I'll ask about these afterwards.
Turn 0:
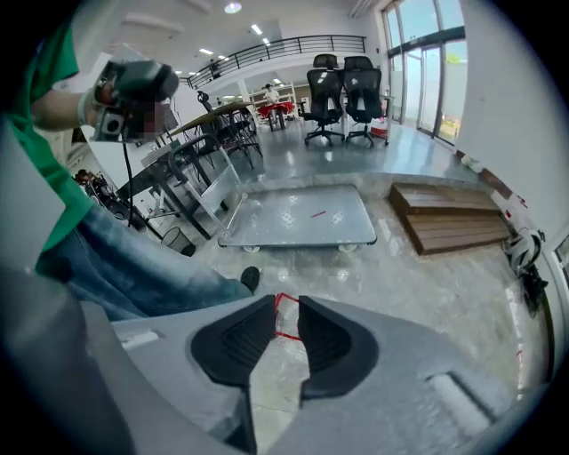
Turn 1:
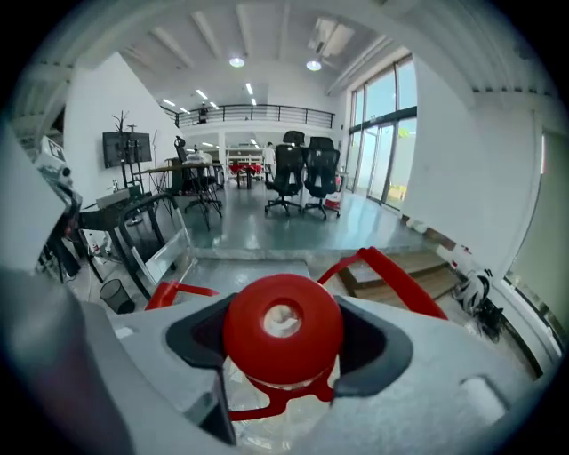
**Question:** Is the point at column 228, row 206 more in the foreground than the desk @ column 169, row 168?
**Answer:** no

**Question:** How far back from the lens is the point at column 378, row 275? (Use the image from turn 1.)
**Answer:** 109 cm

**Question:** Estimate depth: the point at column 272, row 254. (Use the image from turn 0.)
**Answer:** 102 cm

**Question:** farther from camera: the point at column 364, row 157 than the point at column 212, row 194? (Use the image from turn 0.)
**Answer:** yes

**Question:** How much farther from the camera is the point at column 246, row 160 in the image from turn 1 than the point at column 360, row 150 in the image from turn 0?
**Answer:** 430 cm

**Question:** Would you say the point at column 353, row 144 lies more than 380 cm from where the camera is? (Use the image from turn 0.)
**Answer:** no

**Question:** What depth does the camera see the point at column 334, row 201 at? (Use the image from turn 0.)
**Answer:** 101 cm

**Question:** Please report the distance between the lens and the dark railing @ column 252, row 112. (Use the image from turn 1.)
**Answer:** 481 cm

